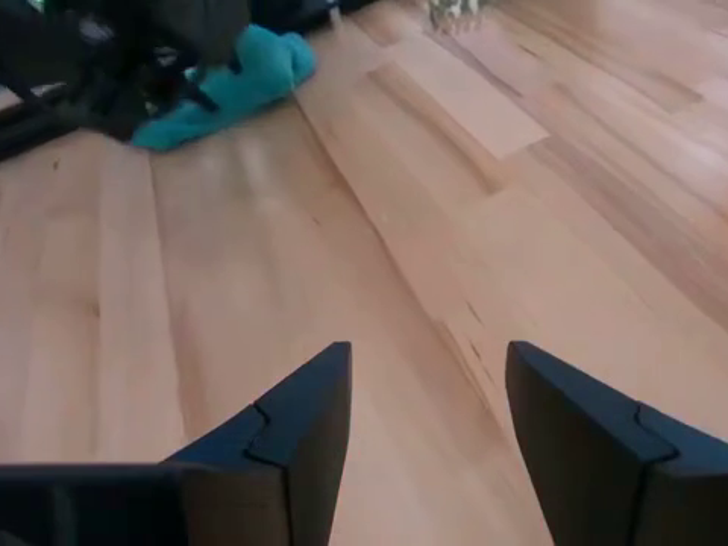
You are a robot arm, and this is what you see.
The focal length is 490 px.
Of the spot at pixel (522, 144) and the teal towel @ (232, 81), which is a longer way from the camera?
The teal towel @ (232, 81).
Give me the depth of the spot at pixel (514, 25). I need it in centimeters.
43.2 centimeters.
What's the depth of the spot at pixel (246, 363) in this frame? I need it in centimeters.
27.3 centimeters.
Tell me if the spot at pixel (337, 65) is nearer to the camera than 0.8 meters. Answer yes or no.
Yes.
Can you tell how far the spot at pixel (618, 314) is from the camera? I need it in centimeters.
23.2 centimeters.
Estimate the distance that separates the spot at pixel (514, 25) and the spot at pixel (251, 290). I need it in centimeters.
33.4 centimeters.
